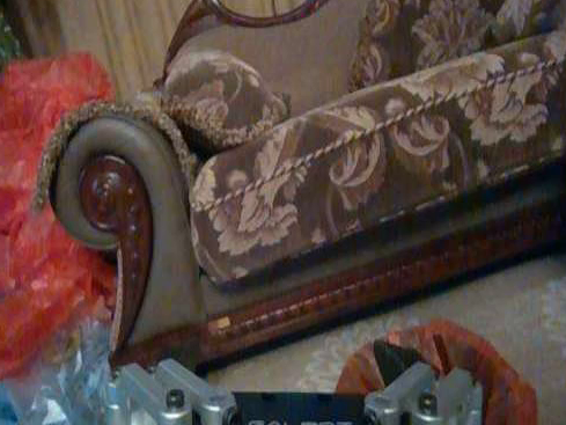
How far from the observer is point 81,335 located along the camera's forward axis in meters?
0.988

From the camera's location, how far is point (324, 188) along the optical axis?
868mm

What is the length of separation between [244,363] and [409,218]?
0.552m

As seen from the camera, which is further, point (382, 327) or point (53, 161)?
point (382, 327)

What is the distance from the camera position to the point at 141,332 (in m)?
0.962

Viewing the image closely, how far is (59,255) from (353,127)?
832 millimetres

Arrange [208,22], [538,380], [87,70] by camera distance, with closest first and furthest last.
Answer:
[538,380], [87,70], [208,22]

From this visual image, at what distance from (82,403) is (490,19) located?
165.7cm

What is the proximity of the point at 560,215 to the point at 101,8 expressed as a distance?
2.248m

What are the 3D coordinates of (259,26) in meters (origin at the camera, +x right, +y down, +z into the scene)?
(-0.106, -0.628, 1.707)

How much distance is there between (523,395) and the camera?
1.509 ft

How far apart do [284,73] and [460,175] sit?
94.3 centimetres

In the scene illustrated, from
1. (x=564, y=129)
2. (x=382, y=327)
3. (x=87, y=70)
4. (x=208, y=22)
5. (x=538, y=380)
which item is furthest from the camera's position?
(x=208, y=22)

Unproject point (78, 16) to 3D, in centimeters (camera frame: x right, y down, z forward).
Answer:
(-115.9, -82.9, 209.7)

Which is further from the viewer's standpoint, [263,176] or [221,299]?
[221,299]

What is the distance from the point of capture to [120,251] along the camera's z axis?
2.966 ft

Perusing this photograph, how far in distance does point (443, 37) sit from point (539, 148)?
2.168ft

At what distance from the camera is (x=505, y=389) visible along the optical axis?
479 millimetres

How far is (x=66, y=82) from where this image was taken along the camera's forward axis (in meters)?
1.370

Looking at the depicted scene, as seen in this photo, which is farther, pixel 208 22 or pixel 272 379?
pixel 208 22

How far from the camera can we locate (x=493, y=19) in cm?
144.0

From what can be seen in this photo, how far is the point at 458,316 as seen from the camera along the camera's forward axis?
1.014 meters

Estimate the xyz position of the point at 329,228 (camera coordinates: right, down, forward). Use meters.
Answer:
(0.106, 0.028, 0.878)
